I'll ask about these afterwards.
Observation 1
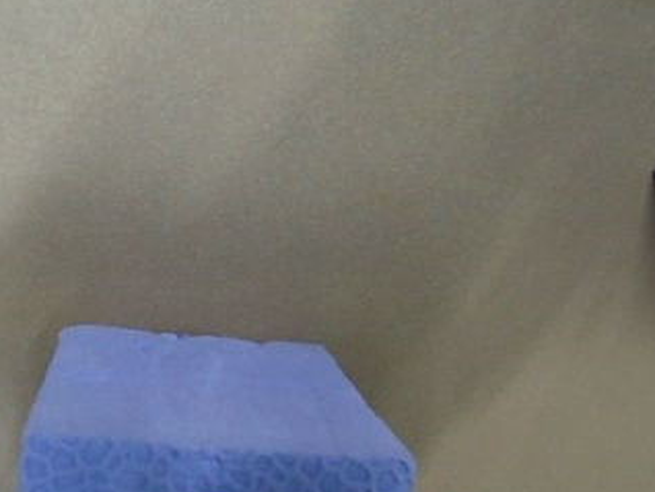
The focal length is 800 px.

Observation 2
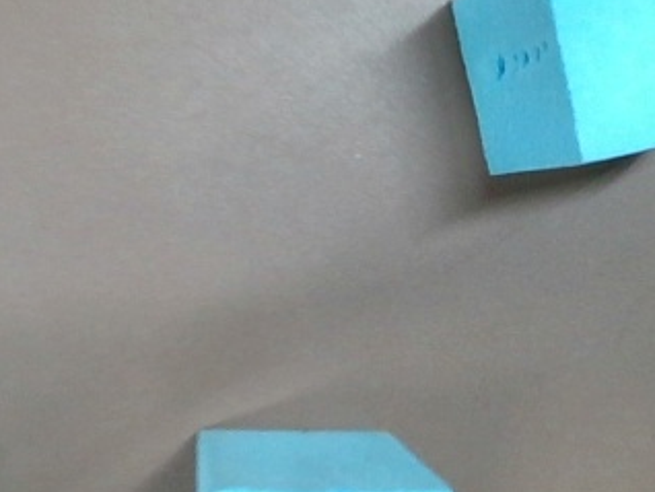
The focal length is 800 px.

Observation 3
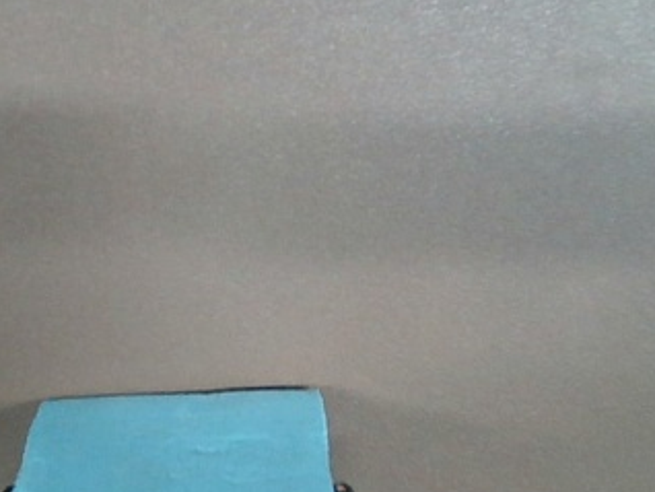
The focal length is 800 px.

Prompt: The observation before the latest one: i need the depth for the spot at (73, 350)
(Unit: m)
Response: 0.243 m

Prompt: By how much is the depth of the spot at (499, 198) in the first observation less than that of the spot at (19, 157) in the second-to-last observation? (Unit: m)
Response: 0.055 m

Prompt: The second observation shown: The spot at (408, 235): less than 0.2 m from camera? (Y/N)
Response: N

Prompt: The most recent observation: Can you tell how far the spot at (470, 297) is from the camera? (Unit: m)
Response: 0.182 m

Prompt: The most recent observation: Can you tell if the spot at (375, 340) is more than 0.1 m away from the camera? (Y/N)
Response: Y

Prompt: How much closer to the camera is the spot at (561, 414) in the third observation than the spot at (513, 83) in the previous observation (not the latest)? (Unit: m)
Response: 0.042 m

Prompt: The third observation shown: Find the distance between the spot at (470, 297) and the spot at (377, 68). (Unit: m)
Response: 0.055 m

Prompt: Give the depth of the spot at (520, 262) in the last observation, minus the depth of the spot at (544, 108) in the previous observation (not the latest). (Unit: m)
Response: -0.039 m

